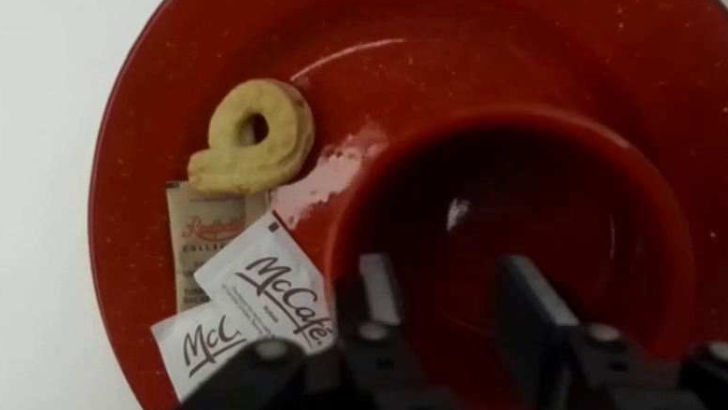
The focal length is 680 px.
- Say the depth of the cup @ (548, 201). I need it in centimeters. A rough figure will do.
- 25 centimetres
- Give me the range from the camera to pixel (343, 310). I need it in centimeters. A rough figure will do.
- 14 centimetres
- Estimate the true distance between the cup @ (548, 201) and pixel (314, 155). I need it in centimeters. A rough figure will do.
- 9 centimetres
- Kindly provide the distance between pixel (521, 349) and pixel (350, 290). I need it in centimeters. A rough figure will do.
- 4 centimetres
